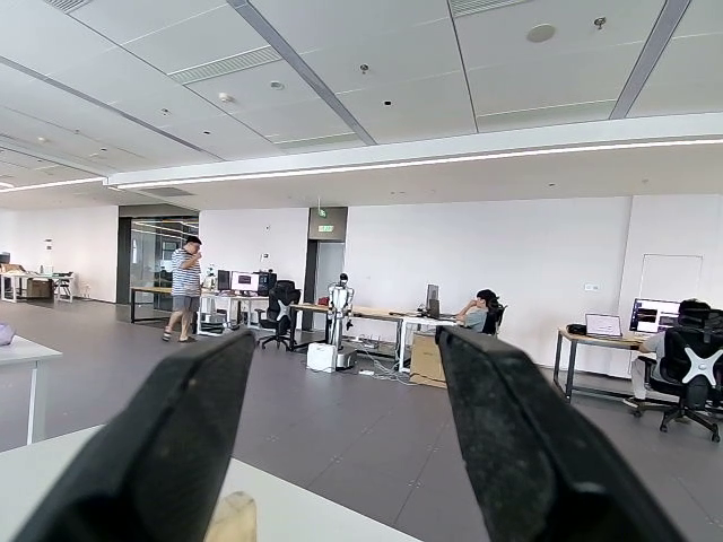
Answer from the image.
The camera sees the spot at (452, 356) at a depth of 8.6 cm.
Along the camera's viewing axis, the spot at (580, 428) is 6.1 cm out.
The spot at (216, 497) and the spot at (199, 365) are 3.1 cm apart.
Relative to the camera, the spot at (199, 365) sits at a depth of 6.8 cm.
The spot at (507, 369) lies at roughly 6.8 cm from the camera.
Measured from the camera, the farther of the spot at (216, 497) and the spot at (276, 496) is the spot at (276, 496).
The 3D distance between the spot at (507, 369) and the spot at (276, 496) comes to 55.0 cm.
